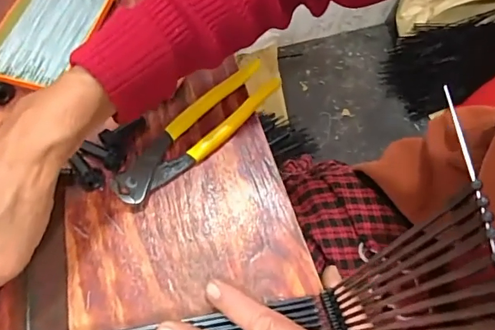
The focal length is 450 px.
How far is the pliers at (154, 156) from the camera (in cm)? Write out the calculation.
Edge pixels: (125, 203), (272, 77)
True span across the line of sight ~ 15.8 cm
Apparent span = sqrt((272 - 125)**2 + (203 - 77)**2) = 194 px
Depth = focal length * true span / apparent span = 450 * 15.8 / 194 = 36.6 cm
